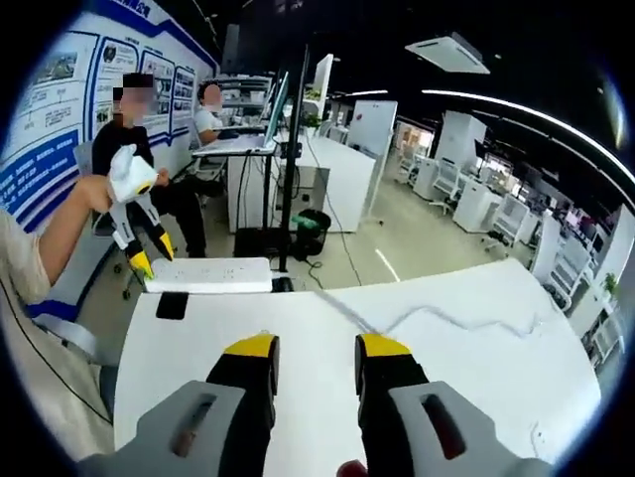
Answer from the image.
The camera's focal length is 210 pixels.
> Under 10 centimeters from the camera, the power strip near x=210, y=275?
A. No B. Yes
A.
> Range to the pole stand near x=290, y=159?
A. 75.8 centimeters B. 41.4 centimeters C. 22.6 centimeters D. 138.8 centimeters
A.
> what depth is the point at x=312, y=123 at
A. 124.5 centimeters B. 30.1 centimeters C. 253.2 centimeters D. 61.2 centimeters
C.
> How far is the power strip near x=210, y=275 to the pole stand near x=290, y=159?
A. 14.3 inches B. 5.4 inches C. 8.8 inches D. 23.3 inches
D.
